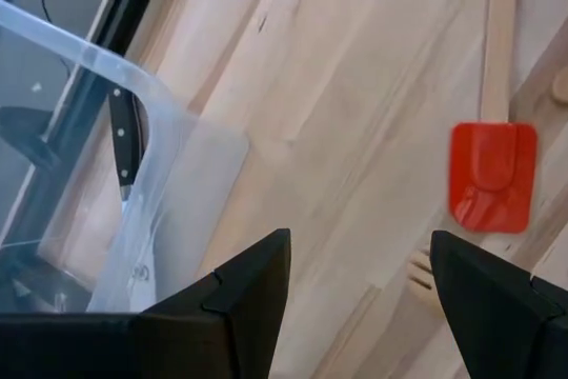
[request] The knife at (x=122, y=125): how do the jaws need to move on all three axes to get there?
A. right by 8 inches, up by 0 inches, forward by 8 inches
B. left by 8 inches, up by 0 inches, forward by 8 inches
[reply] B.
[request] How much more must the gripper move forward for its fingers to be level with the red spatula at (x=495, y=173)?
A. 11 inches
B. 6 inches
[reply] B.
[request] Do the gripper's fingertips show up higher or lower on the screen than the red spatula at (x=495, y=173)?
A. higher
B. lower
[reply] B.
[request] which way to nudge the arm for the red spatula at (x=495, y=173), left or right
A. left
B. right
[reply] B.
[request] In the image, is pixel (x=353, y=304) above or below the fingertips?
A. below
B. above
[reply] A.
